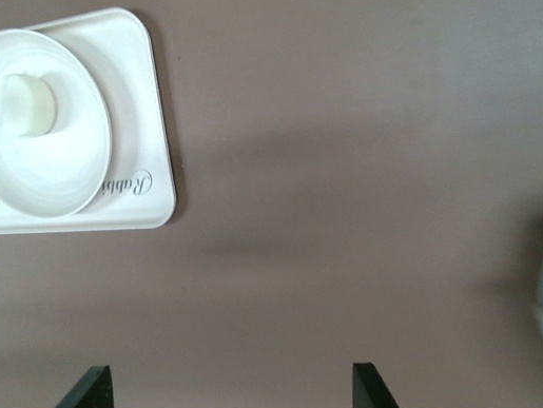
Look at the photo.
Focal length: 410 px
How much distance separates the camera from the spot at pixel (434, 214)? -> The camera is 375 mm from the spot at pixel (434, 214).
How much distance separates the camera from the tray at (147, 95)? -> The camera is 412 mm from the tray at (147, 95).
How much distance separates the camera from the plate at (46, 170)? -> The camera is 462 mm from the plate at (46, 170).
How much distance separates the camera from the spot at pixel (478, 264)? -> The camera is 375 mm from the spot at pixel (478, 264).
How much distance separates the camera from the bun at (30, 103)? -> The camera is 406 mm from the bun at (30, 103).
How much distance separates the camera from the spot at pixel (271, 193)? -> The camera is 408 mm from the spot at pixel (271, 193).
